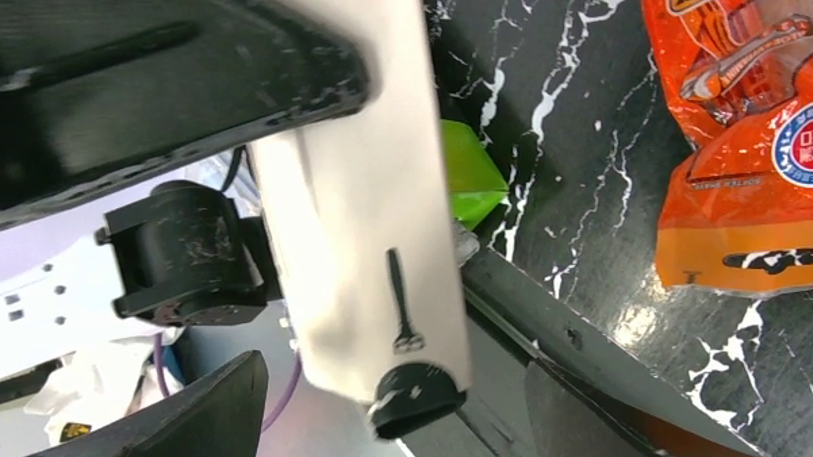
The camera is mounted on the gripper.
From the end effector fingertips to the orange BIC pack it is 16 cm.
